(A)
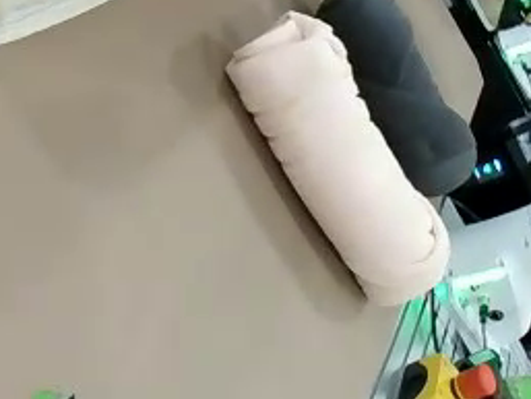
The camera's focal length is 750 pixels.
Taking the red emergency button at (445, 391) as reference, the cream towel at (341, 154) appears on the left side in the photo.
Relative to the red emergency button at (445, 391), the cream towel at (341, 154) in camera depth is closer.
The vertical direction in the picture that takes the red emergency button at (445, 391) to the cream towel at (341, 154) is up.
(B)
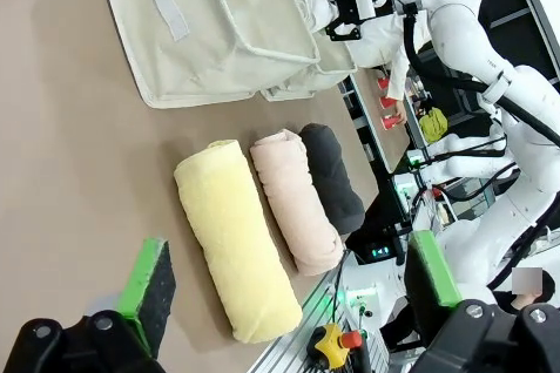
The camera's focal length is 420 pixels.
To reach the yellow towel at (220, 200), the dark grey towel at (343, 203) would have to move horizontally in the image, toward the left.
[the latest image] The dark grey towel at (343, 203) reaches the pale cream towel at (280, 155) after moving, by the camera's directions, 11.2cm to the left, 9.7cm up and 15.1cm back.
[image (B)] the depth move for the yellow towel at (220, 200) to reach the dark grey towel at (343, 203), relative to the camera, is farther
